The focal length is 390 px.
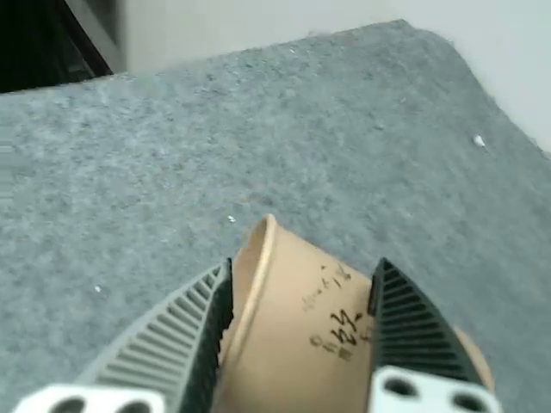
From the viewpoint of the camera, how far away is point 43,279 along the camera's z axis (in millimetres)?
145

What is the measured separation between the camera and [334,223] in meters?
0.18

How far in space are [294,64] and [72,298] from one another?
6.73 inches

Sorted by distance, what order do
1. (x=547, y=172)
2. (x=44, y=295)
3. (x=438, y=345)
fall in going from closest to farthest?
(x=438, y=345) → (x=44, y=295) → (x=547, y=172)

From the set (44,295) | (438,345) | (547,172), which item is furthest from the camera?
(547,172)

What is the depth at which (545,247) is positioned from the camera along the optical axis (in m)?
0.20

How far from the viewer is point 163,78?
204 mm

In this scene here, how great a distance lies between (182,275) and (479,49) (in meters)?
0.25

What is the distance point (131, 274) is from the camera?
15.2cm

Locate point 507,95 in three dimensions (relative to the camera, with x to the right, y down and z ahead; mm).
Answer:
(158, -81, 264)

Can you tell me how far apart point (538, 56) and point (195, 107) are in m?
0.22

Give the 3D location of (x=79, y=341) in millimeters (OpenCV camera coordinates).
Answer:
(-69, 44, 138)

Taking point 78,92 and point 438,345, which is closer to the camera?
point 438,345

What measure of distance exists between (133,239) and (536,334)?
184 millimetres

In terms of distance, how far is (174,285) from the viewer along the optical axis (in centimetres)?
15.3

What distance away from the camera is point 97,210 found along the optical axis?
16.1 centimetres

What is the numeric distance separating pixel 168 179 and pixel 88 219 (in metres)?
0.04

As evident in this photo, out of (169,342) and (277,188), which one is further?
(277,188)

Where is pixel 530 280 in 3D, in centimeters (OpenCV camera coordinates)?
(12.6, 3.2, 19.1)

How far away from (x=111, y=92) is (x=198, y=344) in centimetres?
15.0

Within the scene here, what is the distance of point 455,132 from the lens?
9.13 inches

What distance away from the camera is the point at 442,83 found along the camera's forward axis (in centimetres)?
25.1

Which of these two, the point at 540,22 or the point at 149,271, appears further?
the point at 540,22
